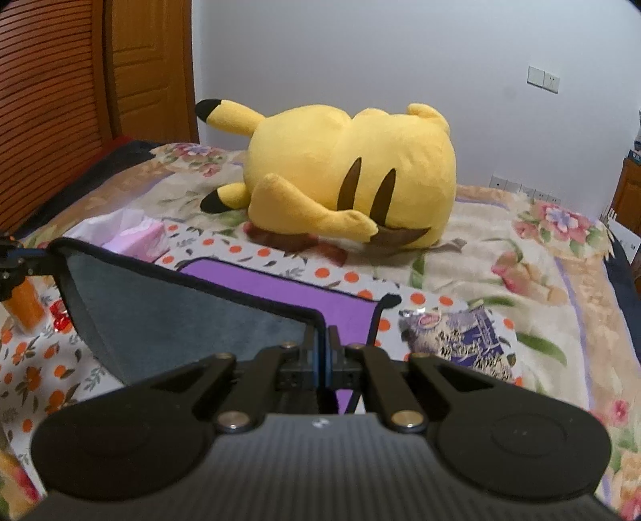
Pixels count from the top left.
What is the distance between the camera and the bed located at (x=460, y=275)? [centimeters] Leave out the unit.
45.5
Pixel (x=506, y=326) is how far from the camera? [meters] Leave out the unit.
0.347
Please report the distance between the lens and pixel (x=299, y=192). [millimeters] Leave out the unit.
418
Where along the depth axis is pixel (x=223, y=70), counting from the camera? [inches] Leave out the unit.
58.3
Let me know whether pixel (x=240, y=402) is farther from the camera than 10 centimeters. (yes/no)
No.
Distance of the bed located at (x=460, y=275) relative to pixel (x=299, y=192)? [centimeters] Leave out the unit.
29.1
